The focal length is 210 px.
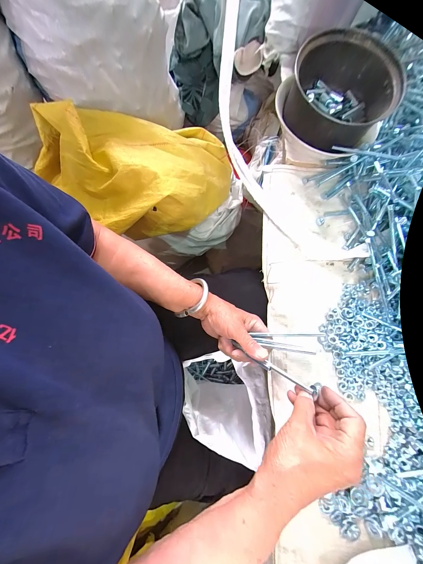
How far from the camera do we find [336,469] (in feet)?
0.64

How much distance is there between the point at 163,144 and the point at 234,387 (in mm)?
615

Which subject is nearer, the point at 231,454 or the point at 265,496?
the point at 265,496

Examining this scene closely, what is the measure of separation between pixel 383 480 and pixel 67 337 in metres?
0.45

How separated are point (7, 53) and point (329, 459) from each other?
70.0cm

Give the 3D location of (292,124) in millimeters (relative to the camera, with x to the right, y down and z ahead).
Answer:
(138, -269, 364)

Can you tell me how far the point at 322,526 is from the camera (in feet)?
0.96

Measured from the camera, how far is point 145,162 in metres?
0.38

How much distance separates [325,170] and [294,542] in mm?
599

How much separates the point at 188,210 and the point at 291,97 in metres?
0.26

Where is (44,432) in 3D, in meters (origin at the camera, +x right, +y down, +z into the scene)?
(-0.122, 0.110, 0.156)

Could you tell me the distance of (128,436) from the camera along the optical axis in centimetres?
22.2

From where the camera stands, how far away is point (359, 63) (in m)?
0.36

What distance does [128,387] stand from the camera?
0.23 meters

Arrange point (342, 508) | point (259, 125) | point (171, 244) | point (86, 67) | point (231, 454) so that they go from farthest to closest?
point (259, 125) > point (171, 244) > point (231, 454) > point (86, 67) > point (342, 508)

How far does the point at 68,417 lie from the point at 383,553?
44.7 centimetres

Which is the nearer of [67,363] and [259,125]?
[67,363]

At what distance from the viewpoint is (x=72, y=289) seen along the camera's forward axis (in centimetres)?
20.4

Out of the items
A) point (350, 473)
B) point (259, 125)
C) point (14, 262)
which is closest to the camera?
point (14, 262)

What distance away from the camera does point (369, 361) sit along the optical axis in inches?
13.22

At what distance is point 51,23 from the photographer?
0.996 ft

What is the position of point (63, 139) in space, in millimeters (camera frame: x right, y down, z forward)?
(-236, -226, 339)

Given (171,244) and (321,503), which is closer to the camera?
(321,503)
